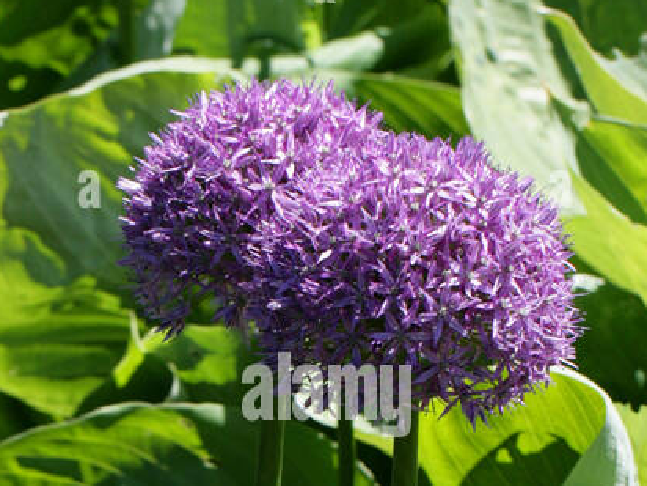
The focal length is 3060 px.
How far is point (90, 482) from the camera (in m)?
1.29
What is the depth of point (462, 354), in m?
0.90
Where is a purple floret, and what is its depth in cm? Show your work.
Location: (420, 274)
Edges: (258, 235), (577, 315)
Size in the image = √((577 − 258)² + (315 − 235)²) = 329 px
Real size ≈ 9.6 cm
Distance from the camera = focal length × real size ÷ size in the image = 3060 × 9.6 ÷ 329 = 89.3 cm
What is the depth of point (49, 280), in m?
1.36
